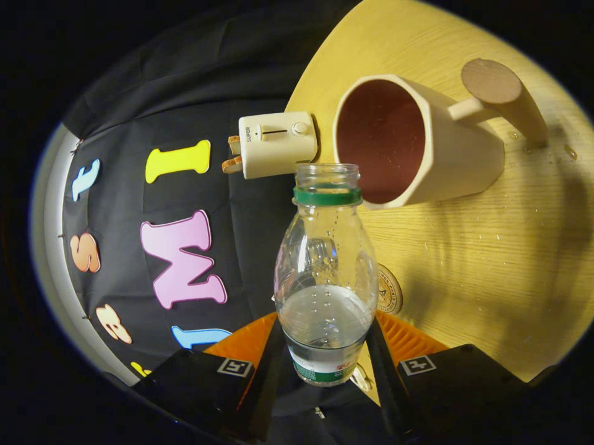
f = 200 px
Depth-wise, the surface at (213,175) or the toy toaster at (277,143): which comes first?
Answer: toy toaster at (277,143)
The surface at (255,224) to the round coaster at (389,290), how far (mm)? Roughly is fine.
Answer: 513
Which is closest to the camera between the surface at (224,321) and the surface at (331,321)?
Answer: surface at (331,321)
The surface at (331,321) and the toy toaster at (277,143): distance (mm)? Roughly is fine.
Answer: 379
